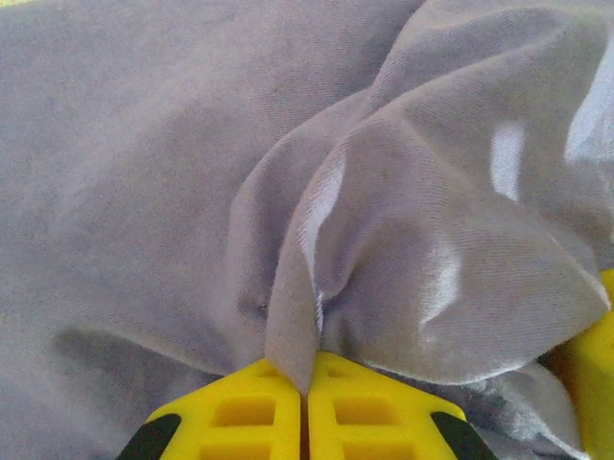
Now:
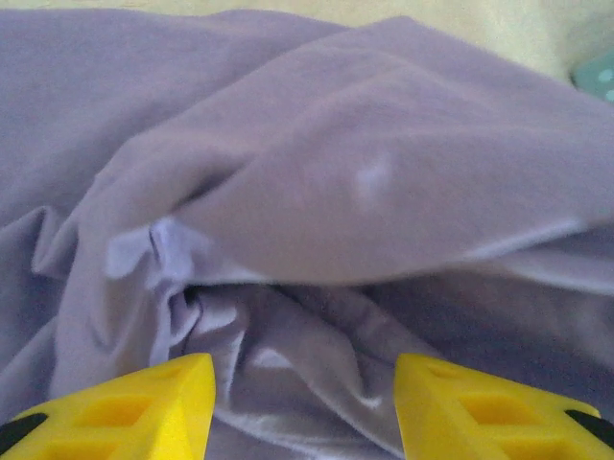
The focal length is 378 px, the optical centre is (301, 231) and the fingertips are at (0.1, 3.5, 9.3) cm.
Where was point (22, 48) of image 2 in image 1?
[31, 56]
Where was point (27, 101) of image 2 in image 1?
[45, 122]
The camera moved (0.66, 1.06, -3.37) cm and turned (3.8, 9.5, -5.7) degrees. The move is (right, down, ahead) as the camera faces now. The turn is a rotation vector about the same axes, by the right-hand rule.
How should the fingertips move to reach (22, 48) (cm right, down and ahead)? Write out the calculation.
Match in image 1: (31, 56)
Lens distortion: small
Corrected for the turn = (31, 56) rotated by (-3.8, -9.5, 5.7) degrees = (-45, 32)
Disparity in x = -45 − 22 = -67 px
Pixels from centre = -45 − 301 = -346 px
Depth = (focal length × move right − pixels from centre × move ahead) / disparity = (378 × 0.66 − (-346) × (-3.37)) / (-67) = (249.48 − 1166.02) / (-67) = -916.54 / (-67) = 13.7 cm
Right of the camera = (x − centre x) × depth / focal length = (22 − 301) × 13.7 / 378 = -10.1 cm
Down from the camera = (y − centre y) × depth / focal length = (48 − 231) × 13.7 / 378 = -6.6 cm
Offset = (right, down, depth) − fingertips = (-10.1, -6.6, 13.7) − (0.1, 3.5, 9.3) = (-10.2, -10.1, 4.4) cm
Would closing now pinch that exact spot? no
